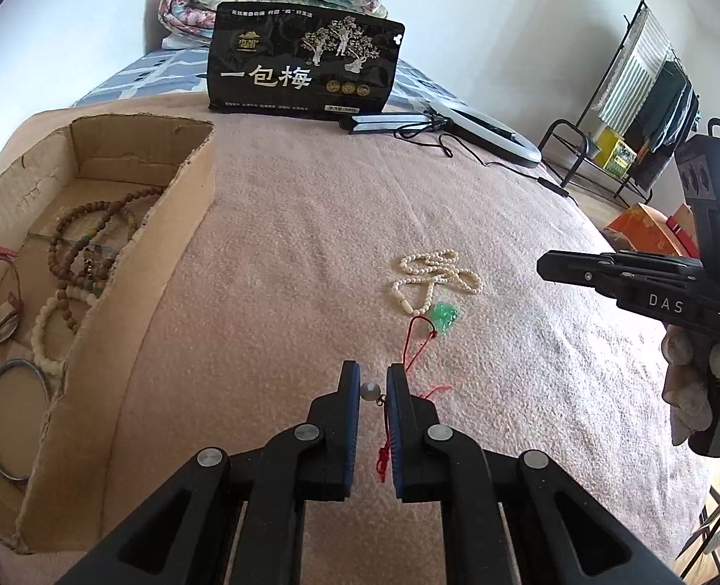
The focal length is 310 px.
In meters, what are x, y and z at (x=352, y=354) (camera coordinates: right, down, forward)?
(-0.004, 0.034, 0.170)

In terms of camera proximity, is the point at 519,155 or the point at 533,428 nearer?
the point at 533,428

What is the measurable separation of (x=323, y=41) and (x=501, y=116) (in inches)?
73.48

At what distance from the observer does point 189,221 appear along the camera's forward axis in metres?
0.175

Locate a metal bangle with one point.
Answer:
[11,423]

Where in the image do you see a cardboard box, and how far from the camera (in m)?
(151,255), 0.126 m

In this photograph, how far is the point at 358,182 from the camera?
283mm

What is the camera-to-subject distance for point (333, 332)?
0.578 feet

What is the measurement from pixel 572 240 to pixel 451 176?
191mm

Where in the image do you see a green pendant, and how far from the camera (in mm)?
(444, 317), 205 mm

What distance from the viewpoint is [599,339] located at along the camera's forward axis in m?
0.243

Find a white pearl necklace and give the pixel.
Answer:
[435, 276]

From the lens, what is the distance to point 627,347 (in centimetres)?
25.0

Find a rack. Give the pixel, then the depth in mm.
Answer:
(583,147), 1344 mm

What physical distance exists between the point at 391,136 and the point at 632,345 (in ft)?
1.333

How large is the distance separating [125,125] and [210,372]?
0.204 metres

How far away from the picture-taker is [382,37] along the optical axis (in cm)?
29.5

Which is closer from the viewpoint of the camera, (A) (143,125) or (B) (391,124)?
(A) (143,125)

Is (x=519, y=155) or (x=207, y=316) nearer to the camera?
(x=207, y=316)

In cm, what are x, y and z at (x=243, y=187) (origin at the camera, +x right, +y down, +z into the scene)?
(-9.7, -8.7, 23.9)

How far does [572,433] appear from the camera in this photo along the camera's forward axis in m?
0.169

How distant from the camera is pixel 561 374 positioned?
20.0 cm

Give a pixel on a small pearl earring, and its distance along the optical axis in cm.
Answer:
(369, 390), 14.5 cm
